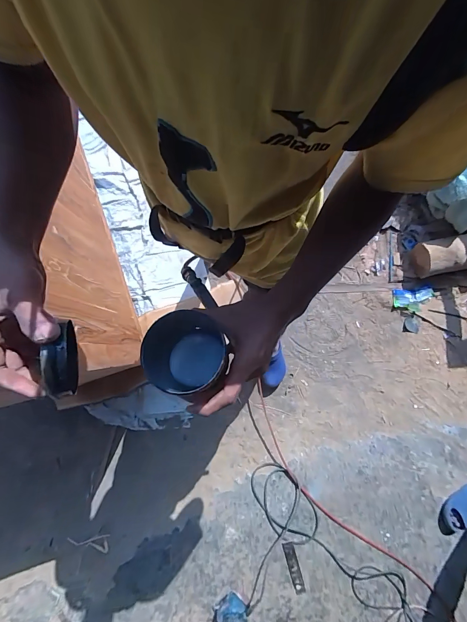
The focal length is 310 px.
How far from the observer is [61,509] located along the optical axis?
130.7 cm

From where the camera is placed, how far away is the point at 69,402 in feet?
4.410

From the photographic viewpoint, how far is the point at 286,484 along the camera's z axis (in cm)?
120.0

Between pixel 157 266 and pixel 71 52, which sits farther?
pixel 157 266

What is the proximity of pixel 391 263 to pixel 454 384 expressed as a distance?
0.579 meters

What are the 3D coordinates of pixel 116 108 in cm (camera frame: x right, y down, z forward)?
(-10.2, -17.7, 28.8)

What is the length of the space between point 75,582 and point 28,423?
65.1 cm

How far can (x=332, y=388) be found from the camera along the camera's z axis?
4.316 feet

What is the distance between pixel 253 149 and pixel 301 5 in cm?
9.5

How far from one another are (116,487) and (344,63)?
1.534 meters

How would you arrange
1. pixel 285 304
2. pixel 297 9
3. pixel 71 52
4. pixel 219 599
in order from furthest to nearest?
pixel 219 599
pixel 285 304
pixel 71 52
pixel 297 9

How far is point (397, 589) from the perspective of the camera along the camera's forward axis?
1.096 metres

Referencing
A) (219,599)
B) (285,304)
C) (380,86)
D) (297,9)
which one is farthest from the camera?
(219,599)

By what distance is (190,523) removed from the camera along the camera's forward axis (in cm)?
120.8

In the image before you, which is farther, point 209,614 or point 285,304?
point 209,614

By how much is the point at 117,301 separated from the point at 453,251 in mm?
1341

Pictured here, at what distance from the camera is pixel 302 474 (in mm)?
1205

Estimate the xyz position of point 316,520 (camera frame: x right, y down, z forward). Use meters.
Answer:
(0.325, 0.813, 1.146)

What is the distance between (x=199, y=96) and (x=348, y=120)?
112mm

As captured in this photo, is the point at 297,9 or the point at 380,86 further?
the point at 380,86

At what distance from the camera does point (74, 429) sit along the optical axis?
1363 millimetres

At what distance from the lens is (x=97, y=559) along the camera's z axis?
1221 millimetres

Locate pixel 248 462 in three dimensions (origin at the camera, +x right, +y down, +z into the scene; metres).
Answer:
(0.067, 0.634, 1.265)
